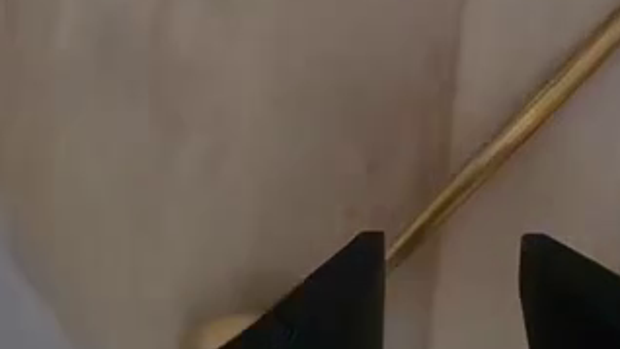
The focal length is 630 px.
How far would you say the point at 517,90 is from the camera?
0.477ft

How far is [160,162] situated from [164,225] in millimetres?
15

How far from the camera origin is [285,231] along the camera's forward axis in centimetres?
15.4

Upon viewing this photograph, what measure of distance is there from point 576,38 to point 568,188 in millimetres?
36

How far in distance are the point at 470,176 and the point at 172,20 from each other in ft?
0.259

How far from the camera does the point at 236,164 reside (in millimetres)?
153

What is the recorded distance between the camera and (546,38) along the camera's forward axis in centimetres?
14.3

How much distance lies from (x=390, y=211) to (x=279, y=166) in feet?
0.094

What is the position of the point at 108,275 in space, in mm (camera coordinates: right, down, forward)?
(-47, 24, 159)

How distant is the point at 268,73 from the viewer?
0.493 ft

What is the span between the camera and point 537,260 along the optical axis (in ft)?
0.295

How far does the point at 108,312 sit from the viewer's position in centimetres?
16.0

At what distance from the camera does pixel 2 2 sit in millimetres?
154

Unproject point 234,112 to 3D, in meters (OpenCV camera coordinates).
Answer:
(-0.017, -0.015, 0.152)

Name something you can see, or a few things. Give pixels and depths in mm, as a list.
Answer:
- gold handle (564, 84): 143 mm
